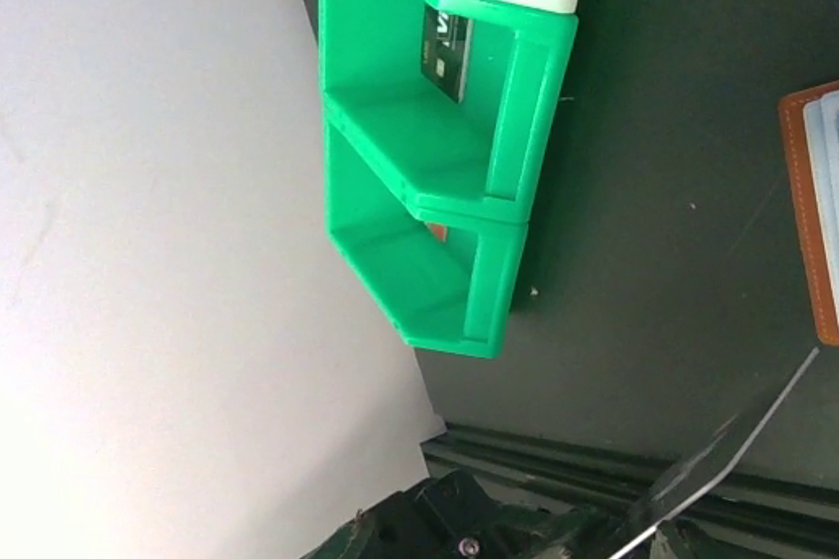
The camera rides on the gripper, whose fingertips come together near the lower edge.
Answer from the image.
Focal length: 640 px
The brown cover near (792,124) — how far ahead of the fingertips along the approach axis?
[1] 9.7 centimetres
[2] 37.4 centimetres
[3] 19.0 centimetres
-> 3
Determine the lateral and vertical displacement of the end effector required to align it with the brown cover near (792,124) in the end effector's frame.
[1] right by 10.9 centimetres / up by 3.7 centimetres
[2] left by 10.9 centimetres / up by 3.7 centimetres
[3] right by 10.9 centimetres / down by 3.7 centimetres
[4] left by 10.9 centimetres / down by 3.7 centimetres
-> 1
